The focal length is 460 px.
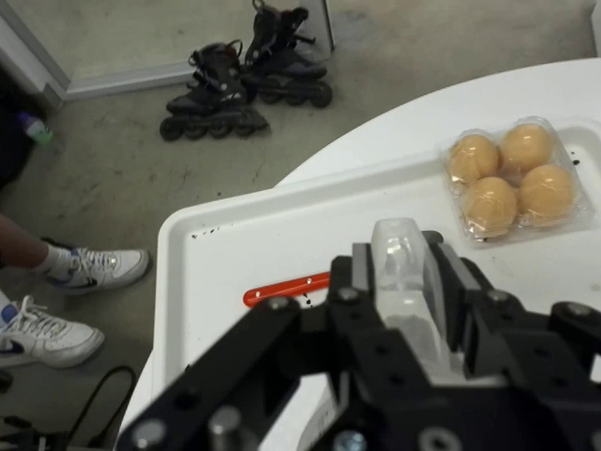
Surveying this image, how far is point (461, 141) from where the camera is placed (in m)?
0.421

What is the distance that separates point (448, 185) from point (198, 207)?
257mm

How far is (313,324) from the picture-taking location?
4.83 inches

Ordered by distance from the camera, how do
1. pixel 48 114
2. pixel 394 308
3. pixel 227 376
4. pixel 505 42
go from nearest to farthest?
1. pixel 227 376
2. pixel 394 308
3. pixel 505 42
4. pixel 48 114

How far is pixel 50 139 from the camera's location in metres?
1.763

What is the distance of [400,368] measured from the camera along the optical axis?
0.093 metres

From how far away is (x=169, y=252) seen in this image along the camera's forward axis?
0.472 meters

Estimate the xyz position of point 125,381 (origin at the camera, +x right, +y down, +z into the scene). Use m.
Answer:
(-0.458, 0.410, 1.218)

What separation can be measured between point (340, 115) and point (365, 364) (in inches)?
56.49

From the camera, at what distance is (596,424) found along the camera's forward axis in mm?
77

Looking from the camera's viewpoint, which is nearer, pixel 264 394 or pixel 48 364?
pixel 264 394

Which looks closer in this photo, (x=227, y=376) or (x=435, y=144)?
(x=227, y=376)

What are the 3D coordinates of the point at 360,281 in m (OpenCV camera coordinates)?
(0.018, 0.017, 0.137)

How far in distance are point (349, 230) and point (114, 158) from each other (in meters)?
1.388

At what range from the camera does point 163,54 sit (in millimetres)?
1836

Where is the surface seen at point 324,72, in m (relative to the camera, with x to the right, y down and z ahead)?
(0.080, -0.502, 1.505)

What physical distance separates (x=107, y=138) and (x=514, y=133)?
1.585 m

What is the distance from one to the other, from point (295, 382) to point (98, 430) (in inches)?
49.58

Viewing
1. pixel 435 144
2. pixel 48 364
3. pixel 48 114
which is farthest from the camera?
pixel 48 114

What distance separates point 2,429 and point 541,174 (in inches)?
55.62

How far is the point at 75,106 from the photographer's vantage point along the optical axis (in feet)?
6.029

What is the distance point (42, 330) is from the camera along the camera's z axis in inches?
45.20

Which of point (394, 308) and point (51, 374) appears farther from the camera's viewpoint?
point (51, 374)
